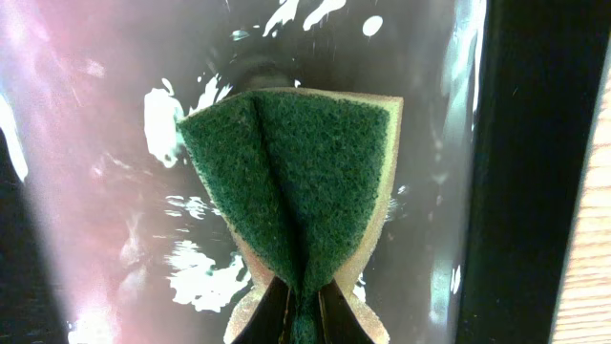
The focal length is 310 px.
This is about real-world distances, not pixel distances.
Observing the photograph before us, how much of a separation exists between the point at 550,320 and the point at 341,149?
80 mm

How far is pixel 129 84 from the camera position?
10.7 cm

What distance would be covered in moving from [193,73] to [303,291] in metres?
0.08

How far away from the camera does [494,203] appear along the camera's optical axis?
0.11 m

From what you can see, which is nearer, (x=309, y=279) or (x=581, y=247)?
(x=309, y=279)

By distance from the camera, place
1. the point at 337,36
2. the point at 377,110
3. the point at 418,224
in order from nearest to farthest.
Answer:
the point at 377,110, the point at 337,36, the point at 418,224

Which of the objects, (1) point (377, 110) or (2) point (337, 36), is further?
(2) point (337, 36)

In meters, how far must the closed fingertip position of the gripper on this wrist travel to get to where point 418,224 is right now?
0.06

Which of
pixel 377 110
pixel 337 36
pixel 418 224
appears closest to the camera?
pixel 377 110

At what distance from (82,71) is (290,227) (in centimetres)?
8.9

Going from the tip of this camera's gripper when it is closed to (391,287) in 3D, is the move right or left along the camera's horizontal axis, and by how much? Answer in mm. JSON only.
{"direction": "right", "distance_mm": 39}

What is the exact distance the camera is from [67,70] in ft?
0.34

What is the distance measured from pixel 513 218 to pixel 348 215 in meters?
0.06

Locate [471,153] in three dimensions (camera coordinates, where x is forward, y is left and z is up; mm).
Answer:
(117, -64, 7)

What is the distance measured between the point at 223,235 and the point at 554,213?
0.361ft

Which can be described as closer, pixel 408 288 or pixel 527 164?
pixel 527 164

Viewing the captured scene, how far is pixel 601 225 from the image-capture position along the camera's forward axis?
131mm

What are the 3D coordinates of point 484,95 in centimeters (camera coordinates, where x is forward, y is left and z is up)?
(10.9, -6.5, 2.7)

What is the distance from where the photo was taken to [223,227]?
0.403 ft

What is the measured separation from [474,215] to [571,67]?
0.06 m

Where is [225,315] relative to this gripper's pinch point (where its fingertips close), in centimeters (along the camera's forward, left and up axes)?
(3.9, 3.3, -2.8)

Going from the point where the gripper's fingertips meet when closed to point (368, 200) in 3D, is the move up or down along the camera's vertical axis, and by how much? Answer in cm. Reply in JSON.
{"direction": "up", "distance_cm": 2.7}

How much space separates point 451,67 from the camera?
109 mm

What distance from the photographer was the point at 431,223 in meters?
0.12

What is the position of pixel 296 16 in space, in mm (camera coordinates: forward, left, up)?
(103, 2, 51)

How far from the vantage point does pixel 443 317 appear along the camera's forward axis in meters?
0.14

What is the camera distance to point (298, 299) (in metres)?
0.07
